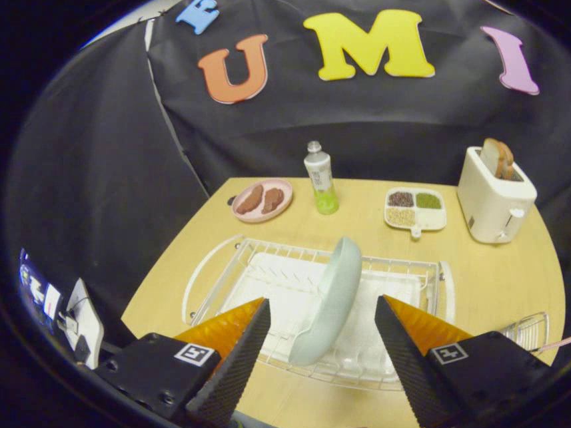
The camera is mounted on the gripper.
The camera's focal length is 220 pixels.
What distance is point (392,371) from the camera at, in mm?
208 millimetres.

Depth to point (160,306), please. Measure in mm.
478 millimetres.

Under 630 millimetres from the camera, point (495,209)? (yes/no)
Yes.

